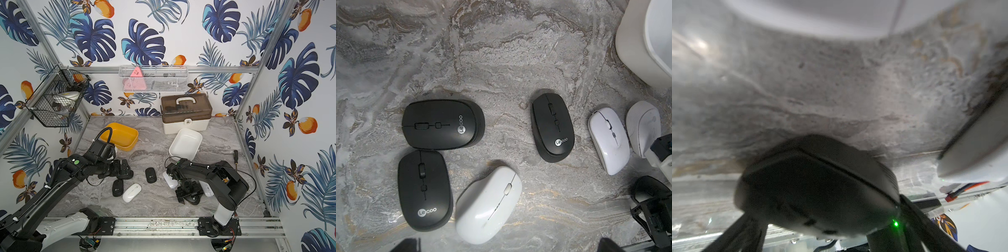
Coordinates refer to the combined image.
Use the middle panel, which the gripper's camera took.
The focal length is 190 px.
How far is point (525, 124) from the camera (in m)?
0.287
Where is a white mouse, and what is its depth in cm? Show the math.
Pixel: (489, 205)
Opposite edges: (468, 187), (506, 221)
Apparent size = √((506 - 468)² + (221 - 187)²) = 51 px
Physical size ≈ 6.8 cm
Depth = focal length × physical size / apparent size = 190 × 6.8 / 51 = 25.3 cm
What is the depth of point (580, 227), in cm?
33.6
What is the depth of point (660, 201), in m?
0.281
